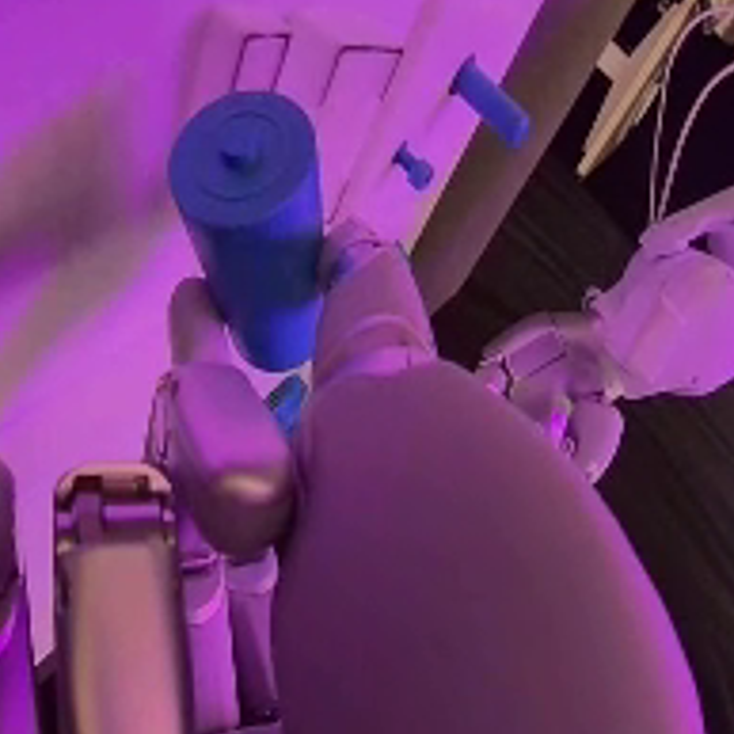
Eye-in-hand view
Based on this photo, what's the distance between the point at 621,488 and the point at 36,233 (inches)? Just about 64.8 in.
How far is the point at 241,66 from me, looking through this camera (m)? The point at 241,66 sits about 0.124 m away.
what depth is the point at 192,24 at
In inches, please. Looks like 4.6 in.
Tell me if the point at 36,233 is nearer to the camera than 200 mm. Yes.
